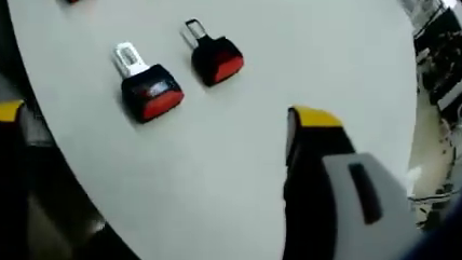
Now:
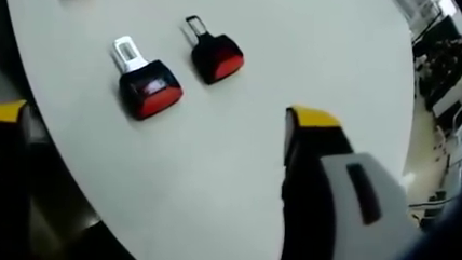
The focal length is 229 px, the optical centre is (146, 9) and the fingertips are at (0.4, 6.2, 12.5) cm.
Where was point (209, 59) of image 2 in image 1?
[210, 62]
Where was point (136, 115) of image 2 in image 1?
[139, 119]
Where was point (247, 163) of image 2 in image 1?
[253, 164]
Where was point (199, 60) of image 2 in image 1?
[199, 63]
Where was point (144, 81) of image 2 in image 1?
[145, 85]
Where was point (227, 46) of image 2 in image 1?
[226, 49]
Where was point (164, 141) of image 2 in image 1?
[167, 144]
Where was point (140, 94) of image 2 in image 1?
[142, 98]
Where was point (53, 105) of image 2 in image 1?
[56, 110]
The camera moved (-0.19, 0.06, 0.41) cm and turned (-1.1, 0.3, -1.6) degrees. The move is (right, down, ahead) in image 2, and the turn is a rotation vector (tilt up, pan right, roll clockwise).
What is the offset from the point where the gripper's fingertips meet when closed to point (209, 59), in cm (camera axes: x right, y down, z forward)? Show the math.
Match in image 1: (210, 62)
Lens distortion: small
Corrected for the turn = (210, 62) rotated by (1.1, -0.3, 1.6) degrees = (207, 59)
Parallax in x = 207 − 209 = -2 px, too small to triangulate
Depth by eye ≈ 23.1 cm
Right of the camera ≈ 6.7 cm
Down from the camera ≈ 5.3 cm
Offset = (right, down, depth) − fingertips = (6.7, 5.3, 23.1) − (0.4, 6.2, 12.5) = (6.3, -0.9, 10.6) cm
Would closing now pinch that exact spot? no
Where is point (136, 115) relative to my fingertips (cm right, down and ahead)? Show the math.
Match in image 1: (139, 119)
Lens distortion: too large to triangulate
Depth by eye ≈ 19.7 cm
Right of the camera ≈ -0.9 cm
Down from the camera ≈ 10.0 cm
Offset = (right, down, depth) − fingertips = (-0.9, 10.0, 19.7) − (0.4, 6.2, 12.5) = (-1.3, 3.8, 7.2) cm
Would closing now pinch that exact spot? no
